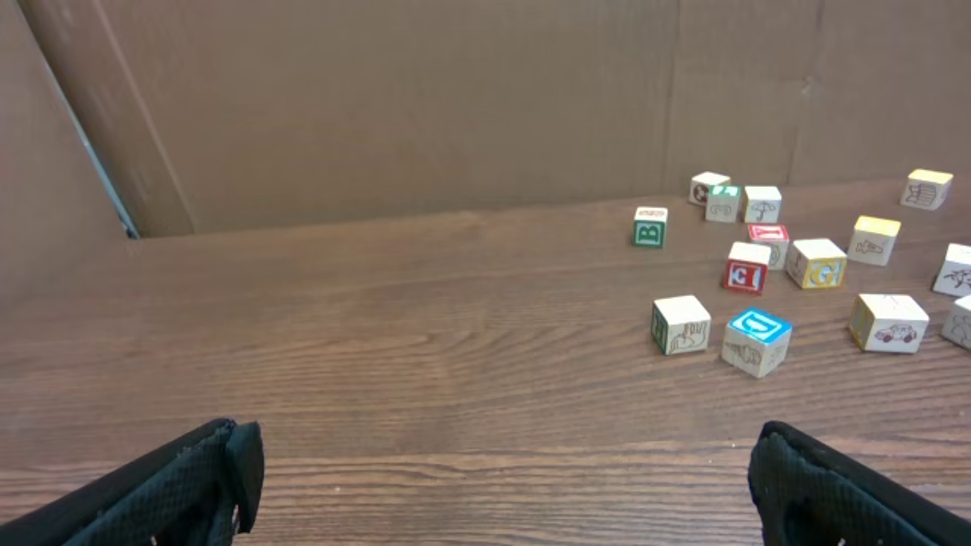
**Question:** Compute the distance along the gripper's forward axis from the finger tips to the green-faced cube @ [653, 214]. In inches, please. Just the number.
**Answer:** 15.5

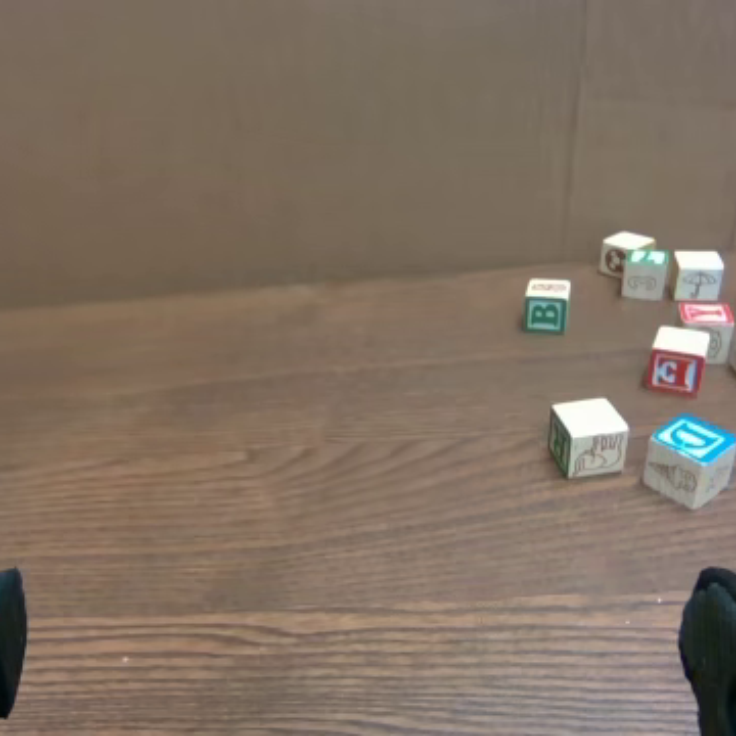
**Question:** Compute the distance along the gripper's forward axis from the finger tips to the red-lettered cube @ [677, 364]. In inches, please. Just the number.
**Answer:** 11.5

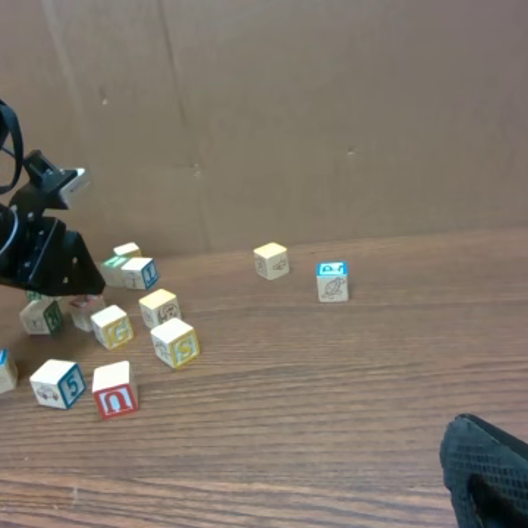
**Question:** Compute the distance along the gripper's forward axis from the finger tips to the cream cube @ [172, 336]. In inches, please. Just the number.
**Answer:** 11.3

